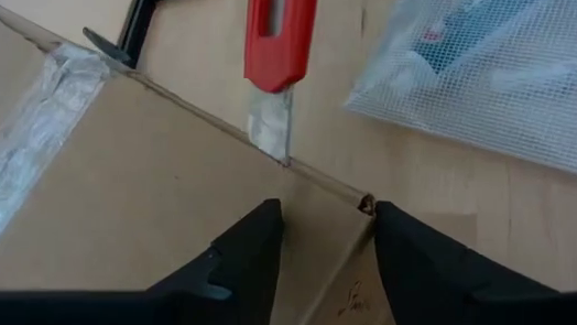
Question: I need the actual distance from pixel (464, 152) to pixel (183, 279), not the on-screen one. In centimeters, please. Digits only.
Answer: 23.6

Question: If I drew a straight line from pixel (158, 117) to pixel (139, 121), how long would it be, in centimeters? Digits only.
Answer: 0.9

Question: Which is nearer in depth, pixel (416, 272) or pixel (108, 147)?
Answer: pixel (416, 272)

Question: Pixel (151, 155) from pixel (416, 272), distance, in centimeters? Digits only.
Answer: 10.8

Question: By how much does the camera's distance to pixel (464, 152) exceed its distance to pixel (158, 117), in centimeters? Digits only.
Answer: 10.1

